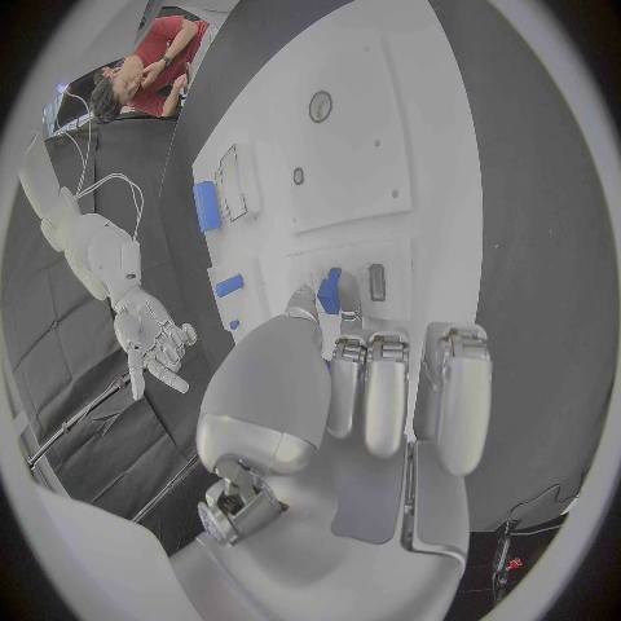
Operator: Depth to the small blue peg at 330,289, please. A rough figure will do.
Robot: 0.13 m from the camera.
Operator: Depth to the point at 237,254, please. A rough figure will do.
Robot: 0.24 m from the camera.
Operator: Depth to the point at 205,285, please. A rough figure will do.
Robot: 0.37 m from the camera.
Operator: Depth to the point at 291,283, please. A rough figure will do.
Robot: 0.19 m from the camera.
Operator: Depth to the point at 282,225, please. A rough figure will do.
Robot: 0.17 m from the camera.
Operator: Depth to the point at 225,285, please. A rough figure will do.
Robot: 0.21 m from the camera.
